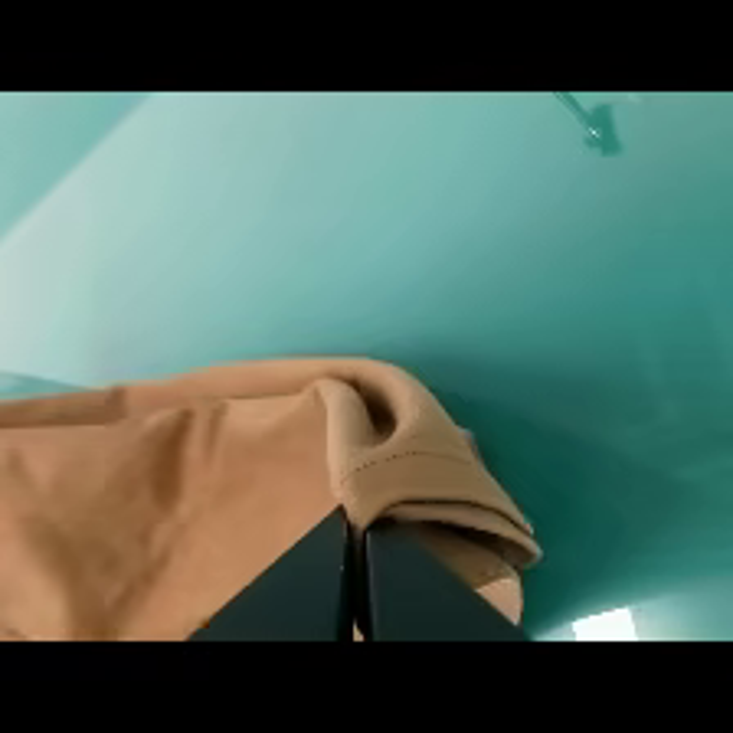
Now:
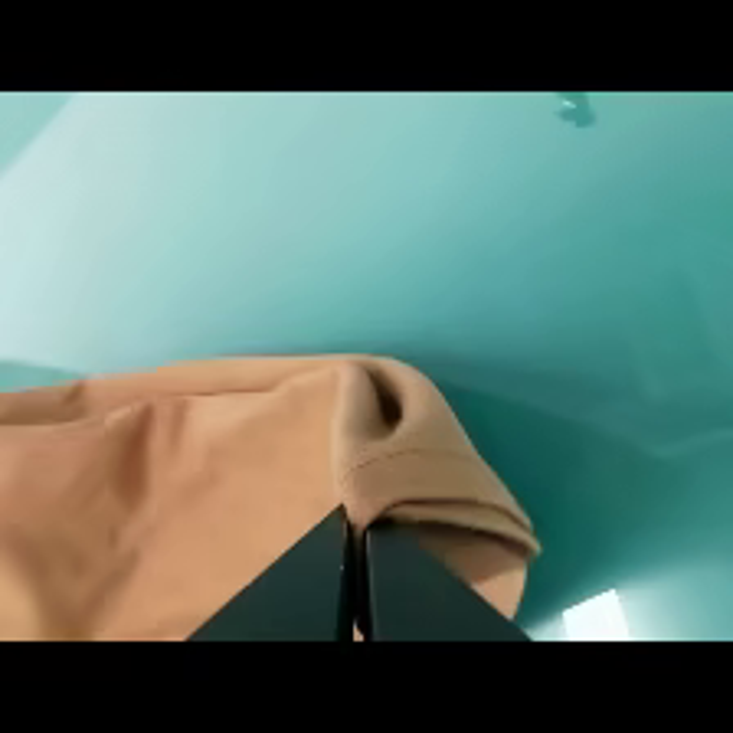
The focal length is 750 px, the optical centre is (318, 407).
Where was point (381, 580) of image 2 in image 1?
on the gripper
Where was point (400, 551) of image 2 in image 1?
on the gripper
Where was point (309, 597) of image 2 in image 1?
on the gripper
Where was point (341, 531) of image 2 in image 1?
on the gripper
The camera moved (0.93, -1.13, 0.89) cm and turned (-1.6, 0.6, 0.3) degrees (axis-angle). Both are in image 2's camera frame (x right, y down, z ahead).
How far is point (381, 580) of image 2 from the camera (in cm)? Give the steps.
In image 1: it moves with the camera, so can't triangulate
Depth ~ 12.6 cm
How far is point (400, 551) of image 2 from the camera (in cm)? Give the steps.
In image 1: it moves with the camera, so can't triangulate
Depth ~ 13.6 cm
